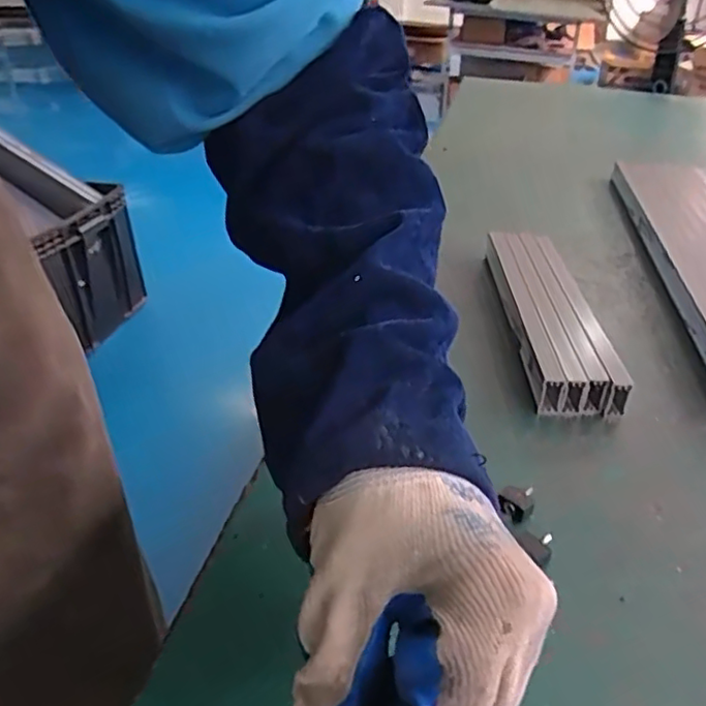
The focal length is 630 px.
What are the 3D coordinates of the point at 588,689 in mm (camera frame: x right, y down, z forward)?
(102, 146, 253)

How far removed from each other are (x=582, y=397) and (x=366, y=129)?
0.236 m

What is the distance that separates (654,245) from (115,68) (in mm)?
558

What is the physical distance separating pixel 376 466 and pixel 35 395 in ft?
1.014

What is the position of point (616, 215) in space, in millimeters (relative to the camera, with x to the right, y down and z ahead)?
(329, -170, 761)

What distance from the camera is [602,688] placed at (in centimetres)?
25.4

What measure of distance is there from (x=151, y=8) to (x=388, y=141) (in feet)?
0.336

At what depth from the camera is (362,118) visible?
0.969 feet

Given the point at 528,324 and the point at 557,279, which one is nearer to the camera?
the point at 528,324

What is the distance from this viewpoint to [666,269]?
0.608 m

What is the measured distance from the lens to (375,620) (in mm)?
176

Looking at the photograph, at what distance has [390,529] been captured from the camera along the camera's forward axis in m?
0.181

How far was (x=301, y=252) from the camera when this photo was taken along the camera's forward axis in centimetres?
29.5

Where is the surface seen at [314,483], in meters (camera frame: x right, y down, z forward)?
(-0.011, 0.042, 0.206)

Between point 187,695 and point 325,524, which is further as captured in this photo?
point 187,695

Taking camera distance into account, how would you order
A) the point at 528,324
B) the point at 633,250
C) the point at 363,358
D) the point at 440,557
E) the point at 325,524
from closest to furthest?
1. the point at 440,557
2. the point at 325,524
3. the point at 363,358
4. the point at 528,324
5. the point at 633,250

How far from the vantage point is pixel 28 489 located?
0.442m

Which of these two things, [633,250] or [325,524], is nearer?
[325,524]

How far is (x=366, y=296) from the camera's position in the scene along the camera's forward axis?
0.242 metres

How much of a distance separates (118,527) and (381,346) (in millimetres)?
376

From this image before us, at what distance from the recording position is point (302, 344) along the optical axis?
239mm

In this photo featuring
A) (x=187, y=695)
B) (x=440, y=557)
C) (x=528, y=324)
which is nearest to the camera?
(x=440, y=557)

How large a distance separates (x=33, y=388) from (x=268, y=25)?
271 millimetres
